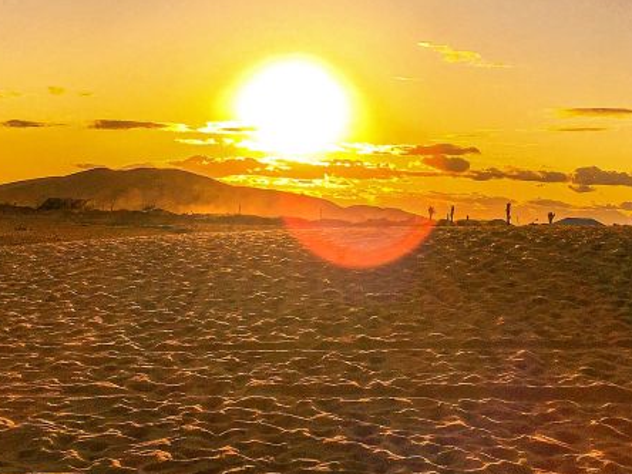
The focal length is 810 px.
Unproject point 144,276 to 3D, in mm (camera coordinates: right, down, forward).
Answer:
(-4092, 944, 19658)

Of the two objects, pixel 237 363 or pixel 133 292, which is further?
pixel 133 292

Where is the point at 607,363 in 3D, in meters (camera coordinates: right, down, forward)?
(4.33, 1.88, 12.11)

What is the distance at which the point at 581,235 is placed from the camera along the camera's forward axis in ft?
74.2

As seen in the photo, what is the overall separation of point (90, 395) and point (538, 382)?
596 cm

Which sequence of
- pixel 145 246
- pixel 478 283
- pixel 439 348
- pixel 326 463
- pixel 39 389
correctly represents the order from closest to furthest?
1. pixel 326 463
2. pixel 39 389
3. pixel 439 348
4. pixel 478 283
5. pixel 145 246

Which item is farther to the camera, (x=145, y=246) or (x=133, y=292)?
(x=145, y=246)

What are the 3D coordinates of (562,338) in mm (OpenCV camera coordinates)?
(4143, 1691, 13658)

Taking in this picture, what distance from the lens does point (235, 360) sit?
12.2m

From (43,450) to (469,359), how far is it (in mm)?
6373

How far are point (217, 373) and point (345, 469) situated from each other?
12.7 ft

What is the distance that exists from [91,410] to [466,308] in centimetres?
817

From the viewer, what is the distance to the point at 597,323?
14496mm

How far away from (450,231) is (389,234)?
199cm

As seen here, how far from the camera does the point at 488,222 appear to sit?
41.2 meters

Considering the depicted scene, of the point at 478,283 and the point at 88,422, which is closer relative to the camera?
the point at 88,422

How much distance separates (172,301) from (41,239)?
64.7 feet

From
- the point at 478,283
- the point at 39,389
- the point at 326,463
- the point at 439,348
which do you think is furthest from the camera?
the point at 478,283

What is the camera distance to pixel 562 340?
13497 mm

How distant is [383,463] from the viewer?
26.9ft

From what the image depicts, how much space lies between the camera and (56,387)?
1095cm

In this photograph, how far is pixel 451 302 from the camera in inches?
643

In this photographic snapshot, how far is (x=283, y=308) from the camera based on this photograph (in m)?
16.0
